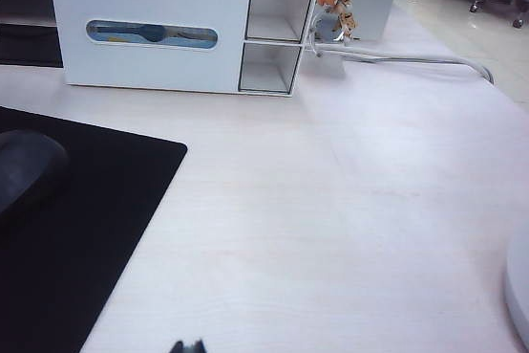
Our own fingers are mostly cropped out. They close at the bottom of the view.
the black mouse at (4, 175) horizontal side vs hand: Left
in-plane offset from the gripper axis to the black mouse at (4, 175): 13.5 centimeters to the left / 5.8 centimeters down
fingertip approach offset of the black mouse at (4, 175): 16.8 centimeters
